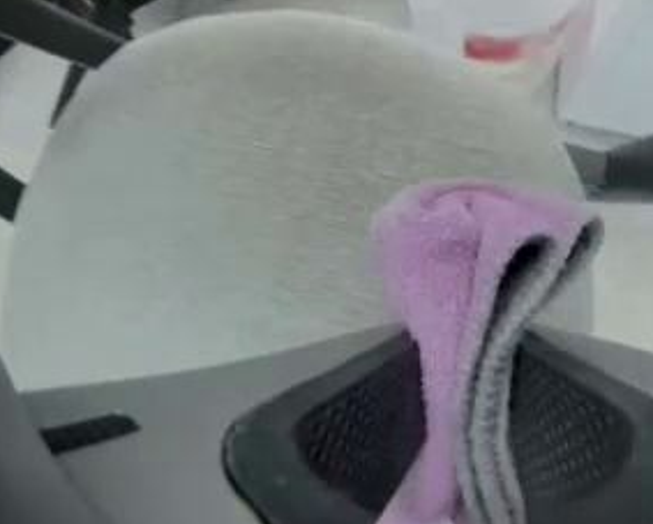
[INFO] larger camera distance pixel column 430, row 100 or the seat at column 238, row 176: seat at column 238, row 176
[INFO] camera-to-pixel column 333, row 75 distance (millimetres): 194
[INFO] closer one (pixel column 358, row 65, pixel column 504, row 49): pixel column 358, row 65
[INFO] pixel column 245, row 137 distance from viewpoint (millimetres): 213
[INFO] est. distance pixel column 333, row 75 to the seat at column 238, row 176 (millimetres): 83
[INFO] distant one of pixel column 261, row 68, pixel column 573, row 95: pixel column 573, row 95
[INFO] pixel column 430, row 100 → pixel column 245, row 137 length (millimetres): 114
